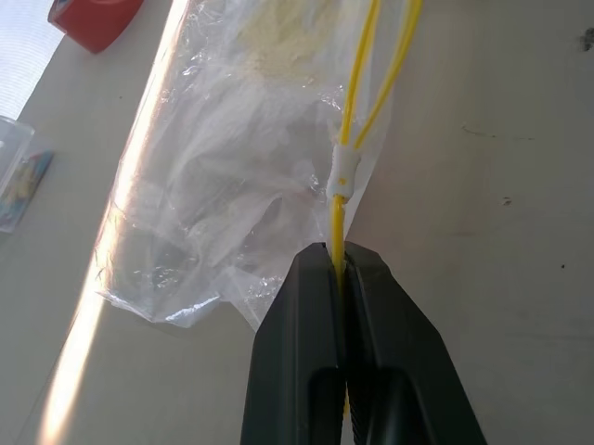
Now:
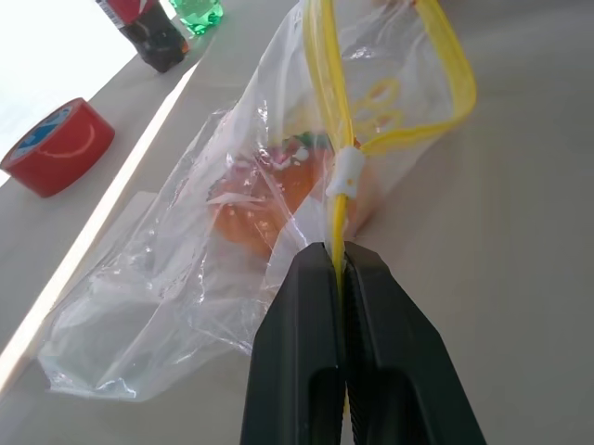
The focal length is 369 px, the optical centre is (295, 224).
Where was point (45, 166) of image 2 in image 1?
[93, 14]
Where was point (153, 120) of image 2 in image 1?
out of view
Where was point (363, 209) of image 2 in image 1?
out of view
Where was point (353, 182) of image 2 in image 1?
moved
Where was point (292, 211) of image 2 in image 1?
out of view
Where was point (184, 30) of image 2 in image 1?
out of view
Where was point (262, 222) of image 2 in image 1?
out of view
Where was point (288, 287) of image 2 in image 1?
on the gripper
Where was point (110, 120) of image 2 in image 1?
out of view
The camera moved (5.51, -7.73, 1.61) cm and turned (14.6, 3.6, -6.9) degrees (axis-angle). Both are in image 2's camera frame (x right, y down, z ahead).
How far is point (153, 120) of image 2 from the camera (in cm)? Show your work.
Same point in image 1: out of view, so can't triangulate
Depth by eye ≈ 39.4 cm
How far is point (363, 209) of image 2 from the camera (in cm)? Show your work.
Same point in image 1: out of view, so can't triangulate
Depth by eye ≈ 15.6 cm
